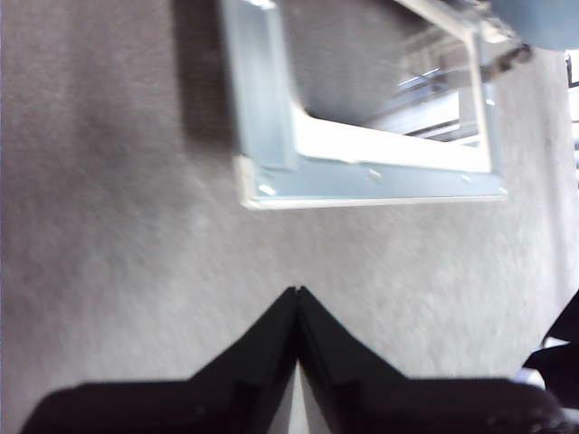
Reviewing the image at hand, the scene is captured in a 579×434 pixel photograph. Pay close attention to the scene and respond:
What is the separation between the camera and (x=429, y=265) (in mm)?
345

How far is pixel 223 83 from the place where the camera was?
0.671 feet

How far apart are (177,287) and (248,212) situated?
0.053 metres

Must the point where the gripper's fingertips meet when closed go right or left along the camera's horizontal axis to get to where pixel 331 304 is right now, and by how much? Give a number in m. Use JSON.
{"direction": "right", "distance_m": 0.021}

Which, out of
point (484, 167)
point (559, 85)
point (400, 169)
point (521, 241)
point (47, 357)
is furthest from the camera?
point (559, 85)

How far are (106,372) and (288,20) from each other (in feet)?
0.672

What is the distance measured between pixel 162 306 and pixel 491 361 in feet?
1.258

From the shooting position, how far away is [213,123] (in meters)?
0.199

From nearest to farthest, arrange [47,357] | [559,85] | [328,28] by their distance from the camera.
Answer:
[47,357] < [328,28] < [559,85]

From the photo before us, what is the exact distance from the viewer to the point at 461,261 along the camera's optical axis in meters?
0.392

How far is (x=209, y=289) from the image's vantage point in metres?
0.191

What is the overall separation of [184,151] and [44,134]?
0.181 feet

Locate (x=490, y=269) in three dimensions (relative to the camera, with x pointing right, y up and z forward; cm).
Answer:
(20.9, -5.6, 44.3)

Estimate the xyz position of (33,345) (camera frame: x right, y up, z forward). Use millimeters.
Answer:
(-89, -44, 140)

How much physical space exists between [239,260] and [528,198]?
1.619 feet

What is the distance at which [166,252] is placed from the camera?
177mm

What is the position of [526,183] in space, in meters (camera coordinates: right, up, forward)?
(0.306, 0.045, 0.551)

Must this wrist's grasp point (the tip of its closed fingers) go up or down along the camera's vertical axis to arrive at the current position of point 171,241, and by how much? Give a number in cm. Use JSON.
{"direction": "up", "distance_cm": 1.9}

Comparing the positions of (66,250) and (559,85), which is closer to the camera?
(66,250)

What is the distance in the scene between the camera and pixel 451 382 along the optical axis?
0.057 meters

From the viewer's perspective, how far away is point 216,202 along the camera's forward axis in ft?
0.647

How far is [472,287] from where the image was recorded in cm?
40.6

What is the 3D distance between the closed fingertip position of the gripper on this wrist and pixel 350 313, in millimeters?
150

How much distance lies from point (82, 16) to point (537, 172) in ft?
2.008

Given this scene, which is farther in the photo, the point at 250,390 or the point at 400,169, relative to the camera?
the point at 400,169

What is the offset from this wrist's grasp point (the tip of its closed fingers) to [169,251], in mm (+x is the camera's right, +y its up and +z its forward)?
(-56, 15, 55)

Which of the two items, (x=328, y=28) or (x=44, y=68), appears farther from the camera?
(x=328, y=28)
